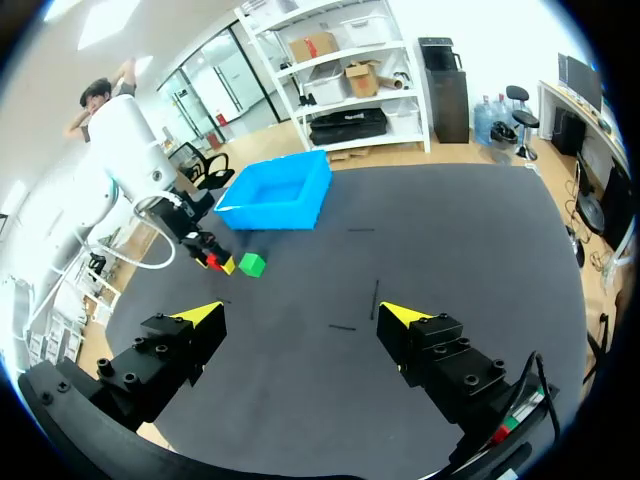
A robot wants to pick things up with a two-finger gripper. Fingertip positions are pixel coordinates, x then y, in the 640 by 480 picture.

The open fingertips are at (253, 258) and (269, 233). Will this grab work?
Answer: No

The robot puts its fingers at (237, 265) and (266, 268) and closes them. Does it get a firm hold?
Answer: No

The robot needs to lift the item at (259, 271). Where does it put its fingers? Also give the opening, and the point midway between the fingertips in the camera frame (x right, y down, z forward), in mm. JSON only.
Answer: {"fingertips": [[246, 285], [263, 251]], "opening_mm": 74, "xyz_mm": [-97, 63, 371]}

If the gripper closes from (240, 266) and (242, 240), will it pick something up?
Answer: No

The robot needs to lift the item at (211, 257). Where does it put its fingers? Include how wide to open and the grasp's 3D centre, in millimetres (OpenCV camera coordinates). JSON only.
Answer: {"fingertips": [[216, 277], [218, 251]], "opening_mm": 68, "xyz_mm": [-175, 58, 377]}

